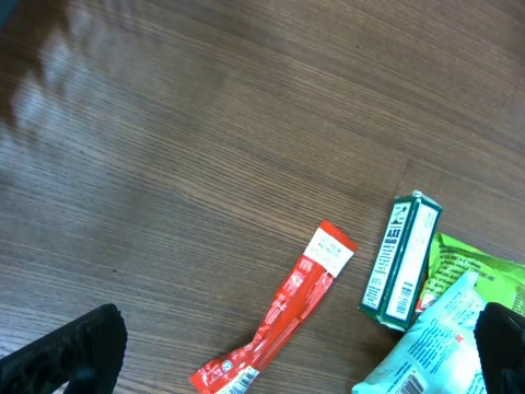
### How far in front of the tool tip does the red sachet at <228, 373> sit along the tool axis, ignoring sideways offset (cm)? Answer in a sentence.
Along the tool axis, the red sachet at <228, 373> sits beyond the tool tip by 9.0 centimetres.

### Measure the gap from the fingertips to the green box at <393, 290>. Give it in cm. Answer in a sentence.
Right now, the green box at <393, 290> is 17.0 centimetres from the gripper tips.

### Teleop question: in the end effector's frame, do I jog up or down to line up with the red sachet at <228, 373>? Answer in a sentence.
To aim directly at the red sachet at <228, 373>, the end effector must shift, in its own frame, down.

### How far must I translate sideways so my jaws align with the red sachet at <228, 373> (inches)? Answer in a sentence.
Centering the tool tip on the red sachet at <228, 373> calls for a sideways translation of 1.9 inches to the left.

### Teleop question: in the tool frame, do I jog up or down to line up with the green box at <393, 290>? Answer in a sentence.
In the end effector's frame, pointing straight at the green box at <393, 290> requires the gripper to move down.

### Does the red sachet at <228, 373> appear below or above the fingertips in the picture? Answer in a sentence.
The red sachet at <228, 373> appears below the fingertips in the picture.

